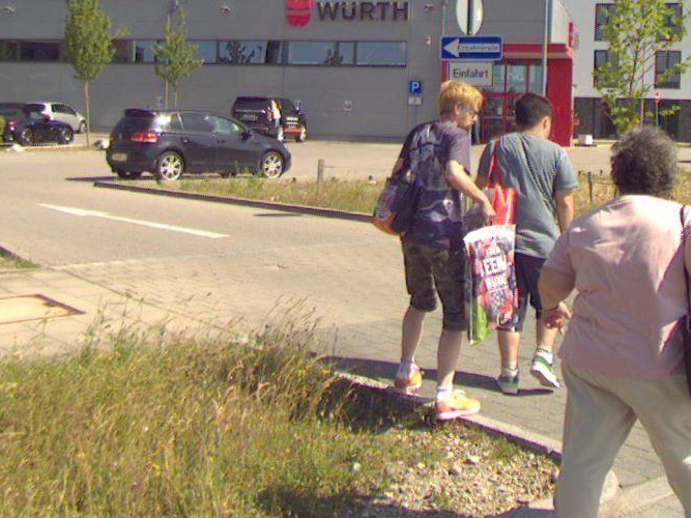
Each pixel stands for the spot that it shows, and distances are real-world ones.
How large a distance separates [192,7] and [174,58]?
14.4 ft

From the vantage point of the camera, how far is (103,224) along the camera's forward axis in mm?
12125

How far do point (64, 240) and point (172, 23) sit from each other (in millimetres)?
40008

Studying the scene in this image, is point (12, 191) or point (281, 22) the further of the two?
point (281, 22)

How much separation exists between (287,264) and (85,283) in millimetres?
1991

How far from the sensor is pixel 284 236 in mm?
11142

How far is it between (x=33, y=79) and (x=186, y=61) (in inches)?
419

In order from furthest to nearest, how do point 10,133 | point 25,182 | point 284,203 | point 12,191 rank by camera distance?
point 10,133 → point 25,182 → point 12,191 → point 284,203

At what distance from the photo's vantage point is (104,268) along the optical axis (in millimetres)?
8724

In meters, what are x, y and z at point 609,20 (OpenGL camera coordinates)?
(5.65, 4.93, -21.91)

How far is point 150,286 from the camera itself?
8.11m

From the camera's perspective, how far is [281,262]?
954 cm

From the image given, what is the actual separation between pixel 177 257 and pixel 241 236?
1744 millimetres

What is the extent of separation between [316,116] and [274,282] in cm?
3911

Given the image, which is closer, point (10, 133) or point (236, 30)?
point (10, 133)

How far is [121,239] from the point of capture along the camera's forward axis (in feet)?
35.0

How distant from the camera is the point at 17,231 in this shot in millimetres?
11280

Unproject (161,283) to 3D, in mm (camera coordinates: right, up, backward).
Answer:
(-1487, -183, -8279)

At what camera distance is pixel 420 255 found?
5.17 meters

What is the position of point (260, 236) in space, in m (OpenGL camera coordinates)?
(-0.94, 0.24, -11.18)

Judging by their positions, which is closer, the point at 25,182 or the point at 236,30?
the point at 25,182

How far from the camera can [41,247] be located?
32.8ft

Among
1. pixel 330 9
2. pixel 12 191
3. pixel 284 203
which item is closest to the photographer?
pixel 284 203
